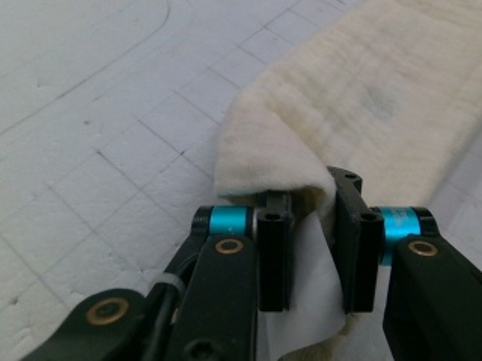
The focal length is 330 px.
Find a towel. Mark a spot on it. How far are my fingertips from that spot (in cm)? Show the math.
Where the fingertips would meet: pixel (302, 202), depth ≈ 11.4 cm
Towel: pixel (371, 104), depth ≈ 12.6 cm
Ahead = object depth − fingertip depth = 12.6 − 11.4 = 1.2 cm
Right of the fingertips ≈ 2.8 cm
Down from the fingertips ≈ -3.7 cm
Distance = √(ahead² + right² + down²) = √(1.2² + 2.8² + (-3.7)²) = 4.8 cm
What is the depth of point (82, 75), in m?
0.139
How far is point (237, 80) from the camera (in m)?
0.144
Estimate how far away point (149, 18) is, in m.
0.159
